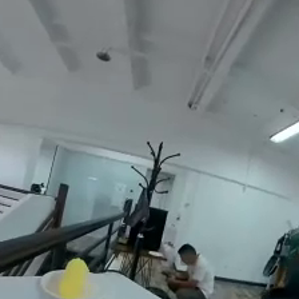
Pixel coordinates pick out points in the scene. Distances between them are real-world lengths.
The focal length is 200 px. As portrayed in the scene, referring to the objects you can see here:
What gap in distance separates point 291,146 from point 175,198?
9.183 ft

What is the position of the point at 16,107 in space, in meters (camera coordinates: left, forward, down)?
(2.924, 4.382, -1.077)

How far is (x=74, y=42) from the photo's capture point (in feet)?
11.335

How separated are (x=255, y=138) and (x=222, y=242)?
2364 millimetres

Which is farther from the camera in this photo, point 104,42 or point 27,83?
point 27,83

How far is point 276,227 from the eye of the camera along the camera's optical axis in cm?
365.1

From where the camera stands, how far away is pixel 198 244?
11.982 ft

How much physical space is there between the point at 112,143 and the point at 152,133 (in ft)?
2.689

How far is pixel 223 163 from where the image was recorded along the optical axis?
4034 millimetres

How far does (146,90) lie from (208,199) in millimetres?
2581

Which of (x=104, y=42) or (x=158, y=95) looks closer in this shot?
(x=104, y=42)

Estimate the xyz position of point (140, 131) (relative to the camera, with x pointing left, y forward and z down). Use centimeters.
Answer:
(17.4, 423.2, -36.3)

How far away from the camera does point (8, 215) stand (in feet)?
7.449

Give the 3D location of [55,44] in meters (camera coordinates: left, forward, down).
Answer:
(1.623, 3.516, -1.893)

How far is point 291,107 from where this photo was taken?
10.020 ft

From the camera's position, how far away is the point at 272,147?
408.6 centimetres

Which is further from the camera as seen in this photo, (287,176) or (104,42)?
(287,176)

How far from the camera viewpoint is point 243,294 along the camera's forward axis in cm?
278.5

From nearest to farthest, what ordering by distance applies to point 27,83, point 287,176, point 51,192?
point 287,176 < point 27,83 < point 51,192

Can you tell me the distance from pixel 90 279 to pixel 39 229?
321.6cm

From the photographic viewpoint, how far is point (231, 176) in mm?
3963

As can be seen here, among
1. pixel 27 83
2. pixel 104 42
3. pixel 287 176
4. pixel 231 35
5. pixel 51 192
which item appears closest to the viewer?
pixel 231 35

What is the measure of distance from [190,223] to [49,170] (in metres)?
3.915
